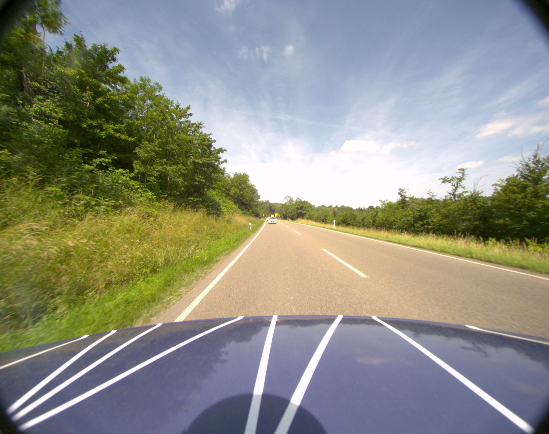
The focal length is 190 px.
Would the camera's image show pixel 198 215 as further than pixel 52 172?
Yes

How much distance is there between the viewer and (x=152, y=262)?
19.0ft

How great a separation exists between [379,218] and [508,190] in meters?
17.2

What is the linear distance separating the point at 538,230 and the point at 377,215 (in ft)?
65.4

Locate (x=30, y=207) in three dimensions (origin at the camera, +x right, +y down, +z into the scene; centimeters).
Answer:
(-678, -32, 534)

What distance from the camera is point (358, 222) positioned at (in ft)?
127

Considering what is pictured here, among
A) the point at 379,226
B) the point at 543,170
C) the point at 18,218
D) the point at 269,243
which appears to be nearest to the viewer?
the point at 18,218

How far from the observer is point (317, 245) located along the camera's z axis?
1097cm

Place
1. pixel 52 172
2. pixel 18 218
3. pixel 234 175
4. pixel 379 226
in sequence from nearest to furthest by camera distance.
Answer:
pixel 18 218 → pixel 52 172 → pixel 379 226 → pixel 234 175

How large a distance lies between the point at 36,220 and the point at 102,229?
4.33ft

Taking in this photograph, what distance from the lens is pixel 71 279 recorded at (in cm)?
379

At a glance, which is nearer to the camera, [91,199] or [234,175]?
[91,199]

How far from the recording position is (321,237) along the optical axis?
15007 millimetres

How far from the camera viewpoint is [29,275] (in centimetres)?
376

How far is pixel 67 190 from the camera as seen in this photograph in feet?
20.9

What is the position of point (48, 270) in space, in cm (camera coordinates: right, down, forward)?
(-476, 107, 404)

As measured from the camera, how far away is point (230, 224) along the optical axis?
71.8 feet

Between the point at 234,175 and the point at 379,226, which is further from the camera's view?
the point at 234,175

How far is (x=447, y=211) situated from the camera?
69.4ft

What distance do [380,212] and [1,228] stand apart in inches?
1399

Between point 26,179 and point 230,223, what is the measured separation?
16679mm

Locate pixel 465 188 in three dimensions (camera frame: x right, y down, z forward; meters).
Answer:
(20.35, -3.25, 20.67)

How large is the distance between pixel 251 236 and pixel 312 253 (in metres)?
8.68
